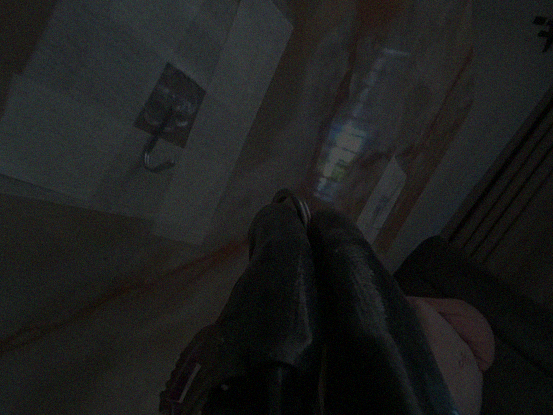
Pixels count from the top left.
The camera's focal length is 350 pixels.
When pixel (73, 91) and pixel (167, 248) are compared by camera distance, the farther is pixel (167, 248).
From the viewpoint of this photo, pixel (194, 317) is 21.3 cm away.
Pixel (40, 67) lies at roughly 9.2 cm from the camera.
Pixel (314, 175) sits 24.3 cm from the camera.
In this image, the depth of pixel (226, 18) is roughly 12.9 cm.
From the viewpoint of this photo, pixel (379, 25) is 21.6 cm away.
